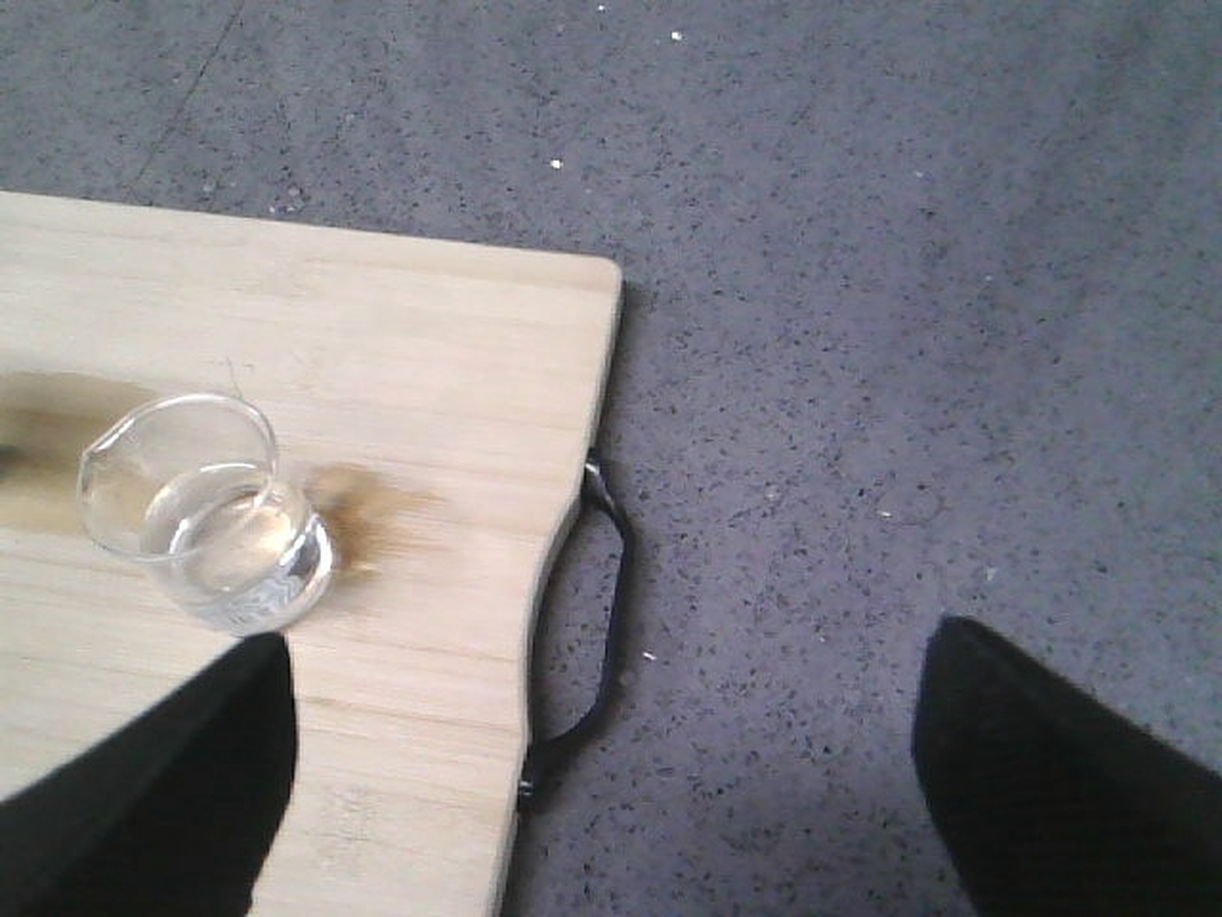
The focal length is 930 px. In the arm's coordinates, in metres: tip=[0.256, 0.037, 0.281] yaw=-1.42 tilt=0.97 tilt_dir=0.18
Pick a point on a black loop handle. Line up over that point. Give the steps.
Black loop handle: at (545, 755)
Spot straight below the gripper: (658, 909)
Offset right in the picture ~ -0.030 m
Offset up in the picture ~ 0.038 m
Picture right, in the arm's axes = (cos(yaw), sin(yaw)) = (cos(-1.42), sin(-1.42)) = (0.150, -0.989)
Picture up, in the arm's axes = (-sin(yaw), cos(yaw)) = (0.989, 0.150)
Move = offset right * picture right + offset up * picture up = -0.030 * (0.150, -0.989) + 0.038 * (0.989, 0.150) = (0.033, 0.035) m
Goal = tip + move = (0.256, 0.037) + (0.033, 0.035) = (0.289, 0.072) m
Distance to move = sqrt(0.033**2 + 0.035**2) = 0.048 m
Lined up before the move (within 0.02 m)? 0.048 >= 0.02, so no
